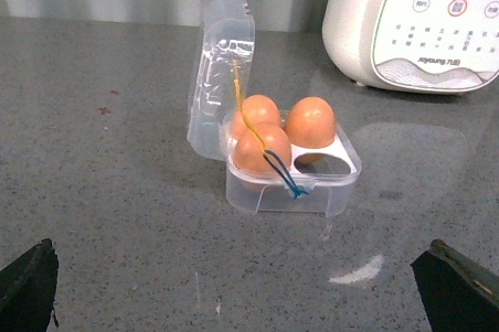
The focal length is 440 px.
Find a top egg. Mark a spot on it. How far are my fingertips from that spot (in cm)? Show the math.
Where the fingertips would meet: pixel (235, 256), depth: about 10.2 cm
Top egg: pixel (311, 122), depth: about 34.5 cm
Ahead = object depth - fingertip depth = 34.5 - 10.2 = 24.3 cm
Right of the fingertips: about 8.1 cm
Down from the fingertips: about -5.3 cm
Total distance = sqrt(ahead^2 + right^2 + down^2) = sqrt(24.3^2 + 8.1^2 + (-5.3)^2) = 26.2 cm
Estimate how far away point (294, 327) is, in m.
0.246
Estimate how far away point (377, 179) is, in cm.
37.8
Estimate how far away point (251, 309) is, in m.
0.255
